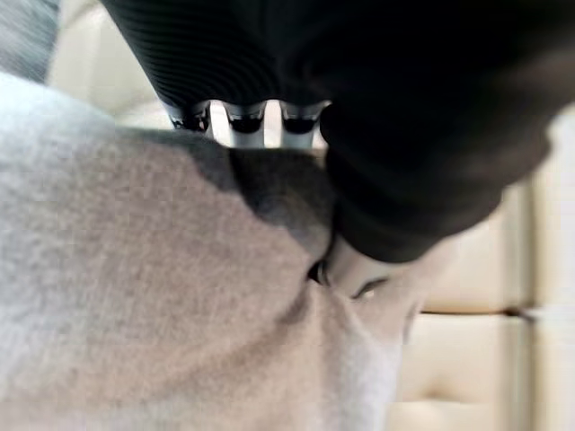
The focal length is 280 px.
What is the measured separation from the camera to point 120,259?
85 millimetres

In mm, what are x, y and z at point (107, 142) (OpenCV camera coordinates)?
(-57, -27, 86)

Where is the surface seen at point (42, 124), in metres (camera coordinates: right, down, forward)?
(-0.073, -0.031, 0.081)

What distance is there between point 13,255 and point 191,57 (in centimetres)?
7.2

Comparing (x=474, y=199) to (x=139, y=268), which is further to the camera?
(x=139, y=268)

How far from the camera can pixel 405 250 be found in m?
0.079

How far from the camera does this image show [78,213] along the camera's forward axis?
83 mm

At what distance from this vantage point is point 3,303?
75mm

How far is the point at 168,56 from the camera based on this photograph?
7.3 centimetres

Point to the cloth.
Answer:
[135,269]

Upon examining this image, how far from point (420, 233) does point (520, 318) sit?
0.952 meters

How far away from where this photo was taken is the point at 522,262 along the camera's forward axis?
2.547 ft

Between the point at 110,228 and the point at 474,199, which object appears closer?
the point at 474,199

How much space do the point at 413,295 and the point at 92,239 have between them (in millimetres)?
112

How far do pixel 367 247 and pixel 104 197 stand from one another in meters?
0.080

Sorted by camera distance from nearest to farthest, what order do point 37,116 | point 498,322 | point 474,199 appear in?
point 474,199, point 37,116, point 498,322

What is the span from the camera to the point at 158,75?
8.1cm

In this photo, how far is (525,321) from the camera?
2.549 feet
